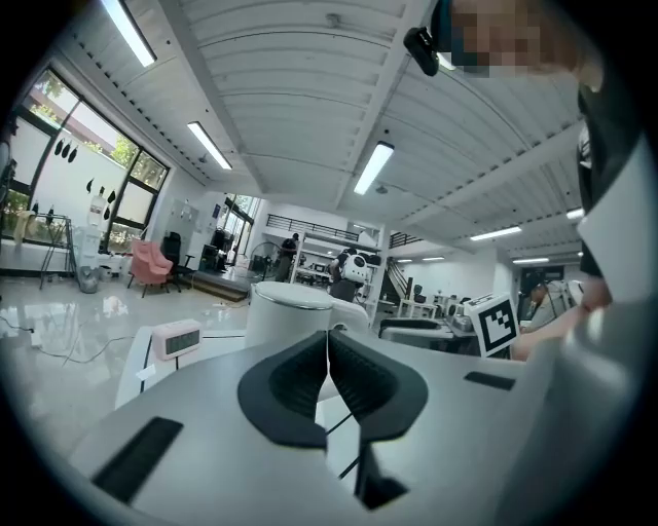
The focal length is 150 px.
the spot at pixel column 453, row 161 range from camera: 5.2 feet.
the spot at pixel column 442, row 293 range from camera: 14.2 feet.
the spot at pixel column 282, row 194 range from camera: 12.3 feet.
